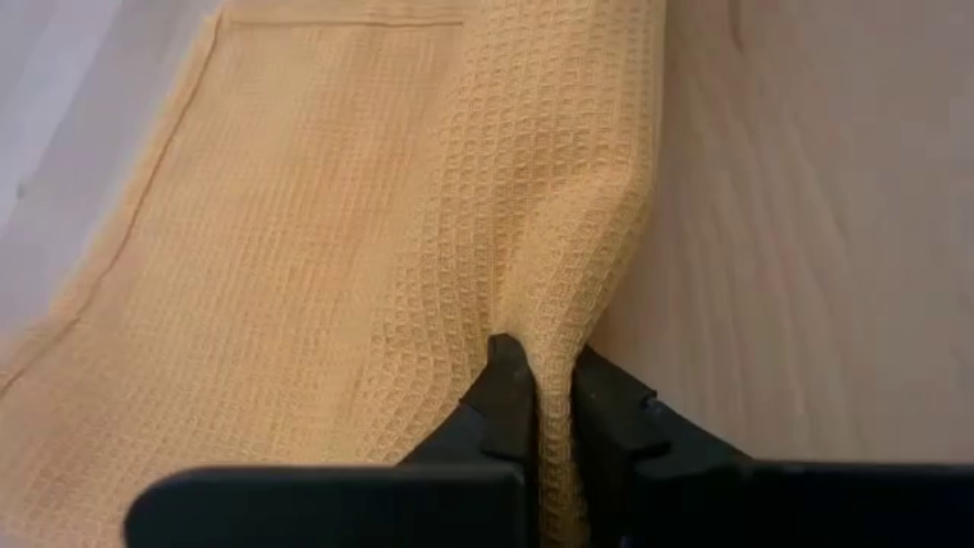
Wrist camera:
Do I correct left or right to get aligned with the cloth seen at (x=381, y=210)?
Left
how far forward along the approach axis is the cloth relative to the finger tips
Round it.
Approximately 3 inches
